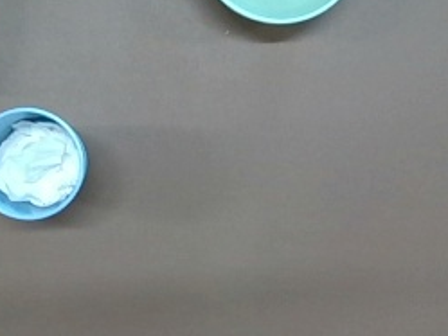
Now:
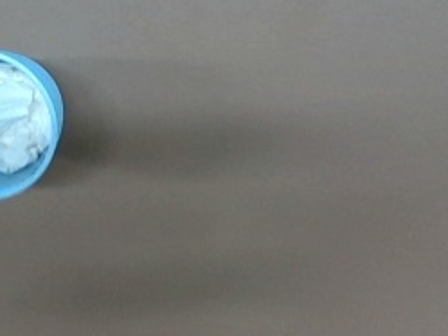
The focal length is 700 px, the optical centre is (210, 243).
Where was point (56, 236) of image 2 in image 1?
[78, 267]
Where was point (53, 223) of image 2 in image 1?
[76, 257]
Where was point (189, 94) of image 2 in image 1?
[184, 152]
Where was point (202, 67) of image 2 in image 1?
[194, 131]
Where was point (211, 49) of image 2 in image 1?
[201, 118]
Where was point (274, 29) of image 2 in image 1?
[249, 102]
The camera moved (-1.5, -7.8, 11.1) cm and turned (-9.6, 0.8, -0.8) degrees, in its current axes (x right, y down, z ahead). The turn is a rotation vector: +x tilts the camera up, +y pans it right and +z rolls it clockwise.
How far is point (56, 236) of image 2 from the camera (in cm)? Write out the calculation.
Same point in image 1: (78, 267)
Lens distortion: small
Without the rotation = (78, 267) rotated by (9.6, -0.8, 0.8) degrees = (67, 147)
Shift in y = 147 − 236 = -89 px
Pixels from centre = 147 − 243 = -96 px
Depth = (focal length × move down − pixels from centre × move ahead) ÷ shift = (700 × (-7.8) − (-96) × 11.1) ÷ (-89) = (-5460 − (-1065.6)) ÷ (-89) = -4394.4 ÷ (-89) = 49.4 cm
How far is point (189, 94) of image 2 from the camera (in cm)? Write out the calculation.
Same point in image 1: (184, 152)
Lens distortion: small
Without the rotation = (184, 152) rotated by (9.6, -0.8, 0.8) degrees = (175, 28)
Shift in y = 28 − 94 = -66 px
Pixels from centre = 28 − 243 = -215 px
Depth = (focal length × move down − pixels from centre × move ahead) ÷ shift = (700 × (-7.8) − (-215) × 11.1) ÷ (-66) = (-5460 − (-2386.5)) ÷ (-66) = -3073.5 ÷ (-66) = 46.6 cm
